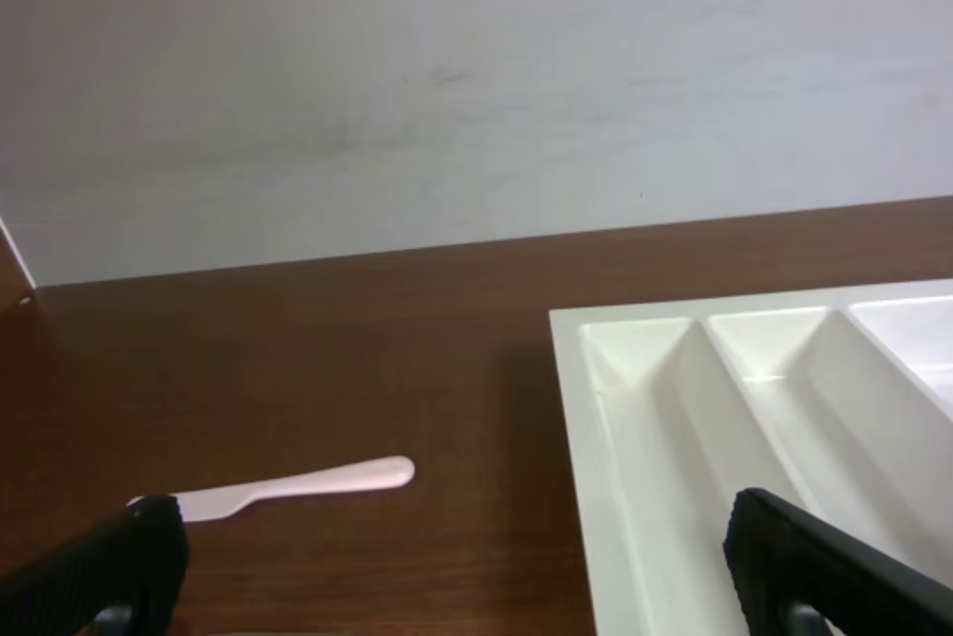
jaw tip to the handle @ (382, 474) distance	24.7 centimetres
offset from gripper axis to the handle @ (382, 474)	left by 4.5 centimetres; down by 15.4 centimetres
